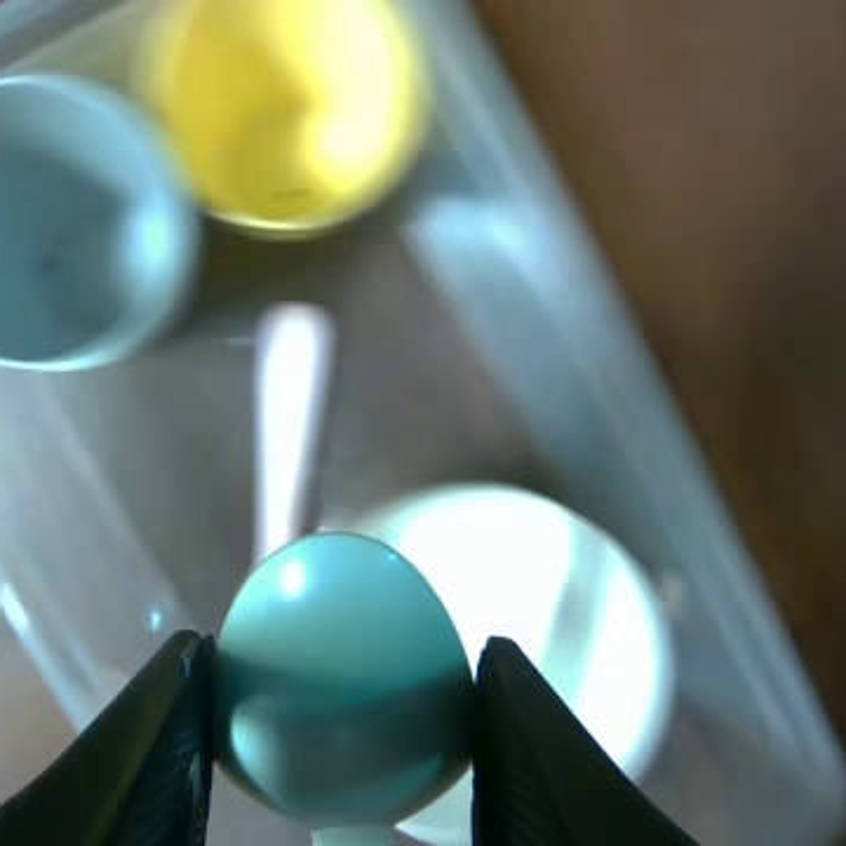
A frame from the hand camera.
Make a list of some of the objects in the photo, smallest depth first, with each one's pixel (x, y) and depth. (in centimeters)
- yellow cup: [283, 118]; 25.1 cm
- white bowl: [518, 565]; 25.1 cm
- white plastic utensil: [294, 341]; 30.8 cm

